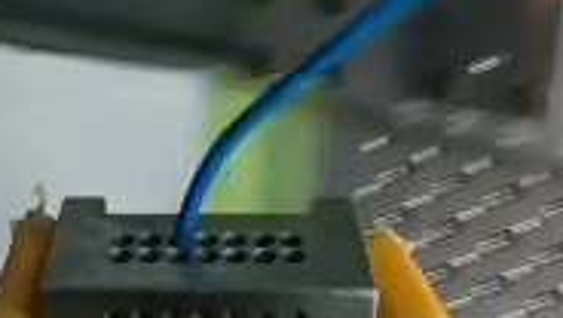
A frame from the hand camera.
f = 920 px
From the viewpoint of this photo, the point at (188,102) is 0.387 m away.
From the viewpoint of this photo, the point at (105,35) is 0.392 m away.
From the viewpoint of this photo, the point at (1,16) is 0.404 m away.
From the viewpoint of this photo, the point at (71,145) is 0.413 m away.
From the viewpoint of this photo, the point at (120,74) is 0.392 m away.
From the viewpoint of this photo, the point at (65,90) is 0.404 m away.
